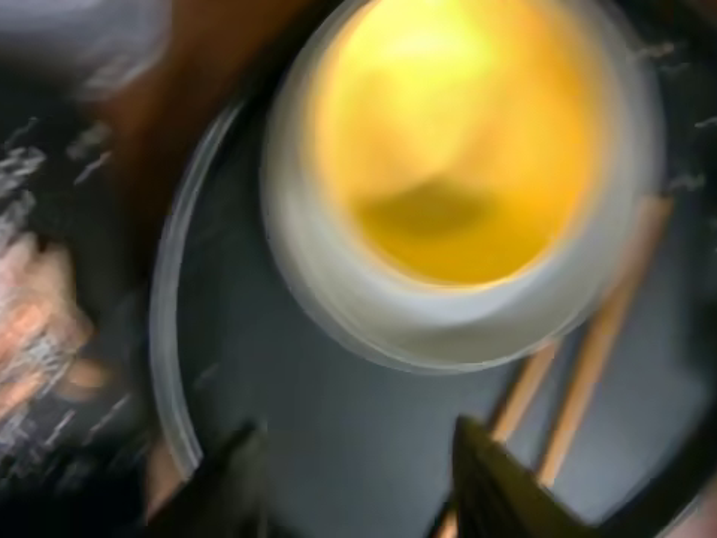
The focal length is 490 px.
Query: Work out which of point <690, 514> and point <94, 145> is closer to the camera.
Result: point <94, 145>
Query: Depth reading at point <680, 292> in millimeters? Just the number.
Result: 287
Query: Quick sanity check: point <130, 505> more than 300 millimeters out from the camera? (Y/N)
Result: N
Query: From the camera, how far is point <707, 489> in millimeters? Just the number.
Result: 314
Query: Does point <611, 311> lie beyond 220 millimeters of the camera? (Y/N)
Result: Y
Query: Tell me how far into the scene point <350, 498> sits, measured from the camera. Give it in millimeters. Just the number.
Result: 262
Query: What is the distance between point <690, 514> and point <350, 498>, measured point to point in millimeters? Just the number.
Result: 239
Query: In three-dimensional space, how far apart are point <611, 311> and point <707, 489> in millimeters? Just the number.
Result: 153
